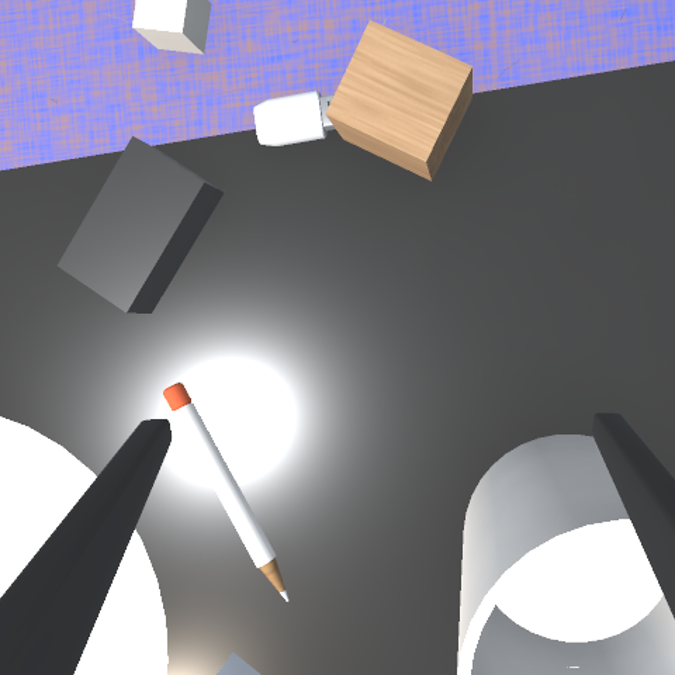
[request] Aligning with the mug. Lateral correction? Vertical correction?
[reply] 7.8 centimetres to the right, 10.8 centimetres down.
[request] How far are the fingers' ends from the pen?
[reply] 13.1 centimetres.
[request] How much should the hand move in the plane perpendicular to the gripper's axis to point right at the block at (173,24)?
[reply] 8.0 centimetres to the left, 9.0 centimetres up.
